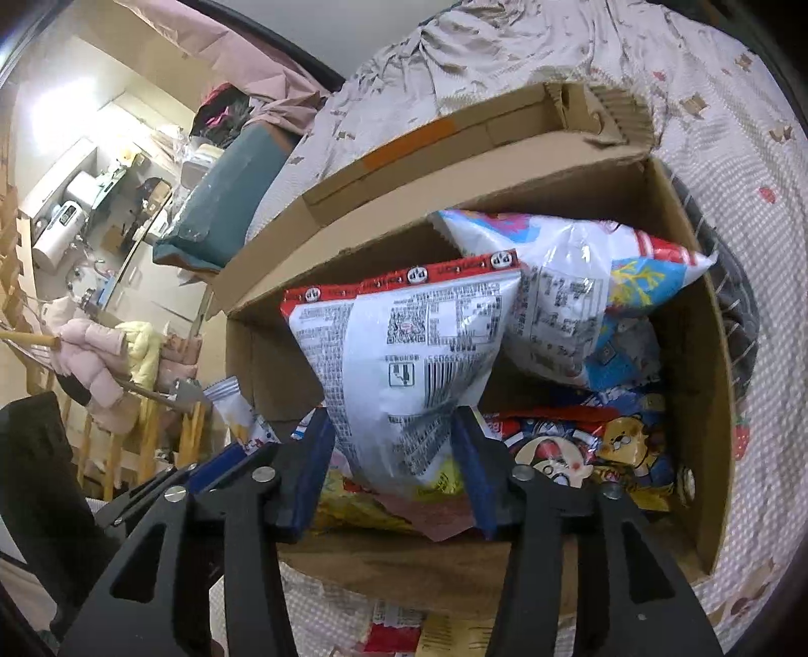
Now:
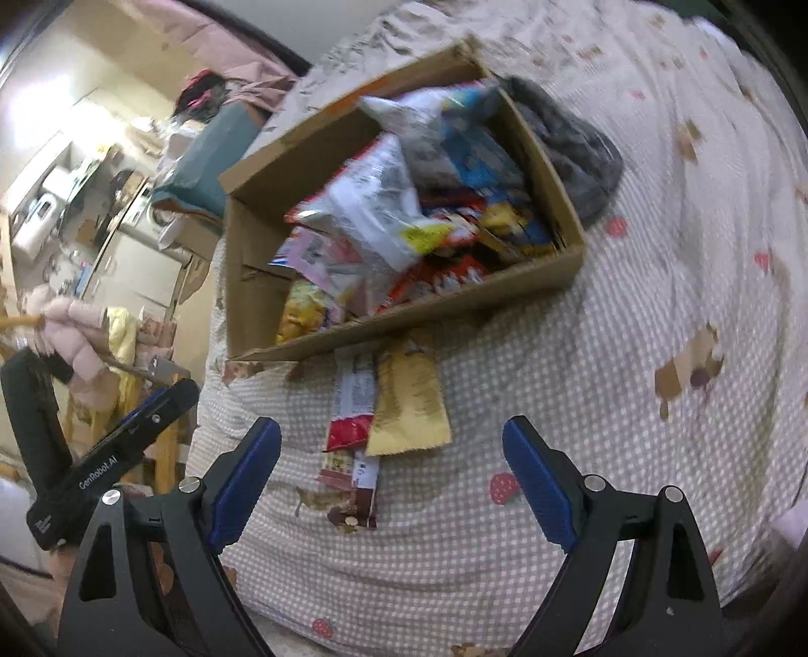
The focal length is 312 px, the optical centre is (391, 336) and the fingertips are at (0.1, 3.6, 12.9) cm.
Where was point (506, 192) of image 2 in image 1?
[639, 398]
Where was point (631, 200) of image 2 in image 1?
[759, 387]
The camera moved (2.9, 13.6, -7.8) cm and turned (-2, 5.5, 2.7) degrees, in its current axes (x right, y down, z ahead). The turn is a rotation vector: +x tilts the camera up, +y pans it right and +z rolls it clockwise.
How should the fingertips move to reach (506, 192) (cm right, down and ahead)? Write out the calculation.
Match in image 1: (639, 398)
Lens distortion: too large to triangulate
Estimated depth: about 21.4 cm
Right of the camera: about 9.0 cm
Down from the camera: about -11.3 cm
From the fingertips = (right, down, depth) - fingertips = (9.0, -11.3, 21.4) - (0.1, 3.6, 12.9) = (8.9, -14.9, 8.5) cm
Would the fingertips close on that exact spot? no
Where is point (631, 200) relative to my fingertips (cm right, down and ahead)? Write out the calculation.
Match in image 1: (759, 387)
Lens distortion: too large to triangulate
Estimated depth: about 18.6 cm
Right of the camera: about 20.3 cm
Down from the camera: about -11.5 cm
From the fingertips = (right, down, depth) - fingertips = (20.3, -11.5, 18.6) - (0.1, 3.6, 12.9) = (20.2, -15.1, 5.7) cm
Would the fingertips close on that exact spot? no
